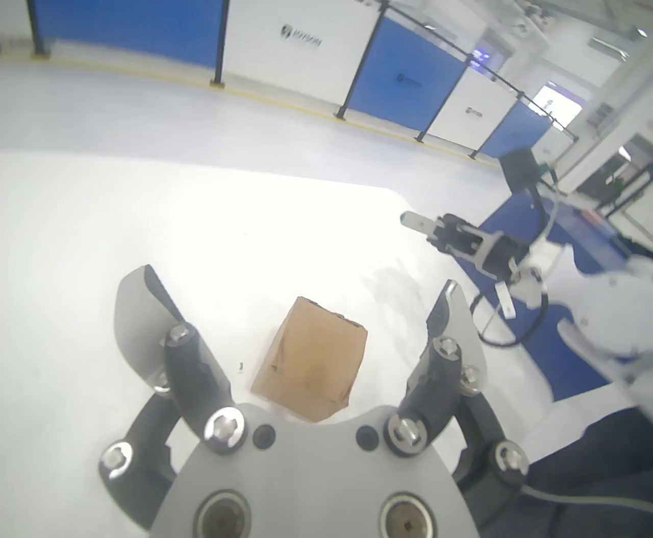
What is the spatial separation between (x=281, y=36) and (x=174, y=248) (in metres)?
2.92

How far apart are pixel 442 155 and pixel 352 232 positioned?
4.06m

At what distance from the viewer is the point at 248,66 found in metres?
2.38

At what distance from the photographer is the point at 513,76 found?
3.69 metres

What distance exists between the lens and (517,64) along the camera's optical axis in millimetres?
3574

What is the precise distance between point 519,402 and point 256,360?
0.42 meters

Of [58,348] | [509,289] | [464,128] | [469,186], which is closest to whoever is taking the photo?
[58,348]

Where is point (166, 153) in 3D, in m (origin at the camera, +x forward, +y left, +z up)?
(1.572, 1.003, 0.766)

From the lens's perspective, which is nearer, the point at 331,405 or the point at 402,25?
the point at 331,405

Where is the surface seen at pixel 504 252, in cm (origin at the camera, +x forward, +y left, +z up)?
(27.9, -22.0, 1.9)

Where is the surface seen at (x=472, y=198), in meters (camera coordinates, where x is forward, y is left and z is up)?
(3.013, -1.947, 0.885)

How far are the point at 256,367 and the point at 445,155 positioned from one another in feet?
14.89

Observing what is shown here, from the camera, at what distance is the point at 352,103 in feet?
9.72

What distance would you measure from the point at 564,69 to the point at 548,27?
2.743ft

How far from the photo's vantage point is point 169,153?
157.6 cm

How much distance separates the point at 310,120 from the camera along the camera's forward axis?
2.73m

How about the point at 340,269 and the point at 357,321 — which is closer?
the point at 357,321

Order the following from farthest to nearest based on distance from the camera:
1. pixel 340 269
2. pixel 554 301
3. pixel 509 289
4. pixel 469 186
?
pixel 469 186 > pixel 340 269 > pixel 509 289 > pixel 554 301

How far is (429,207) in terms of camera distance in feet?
7.98

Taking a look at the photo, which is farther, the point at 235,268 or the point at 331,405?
the point at 235,268

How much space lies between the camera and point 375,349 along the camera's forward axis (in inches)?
13.41

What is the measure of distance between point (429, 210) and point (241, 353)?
8.249 ft

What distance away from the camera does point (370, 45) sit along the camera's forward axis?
8.166 ft
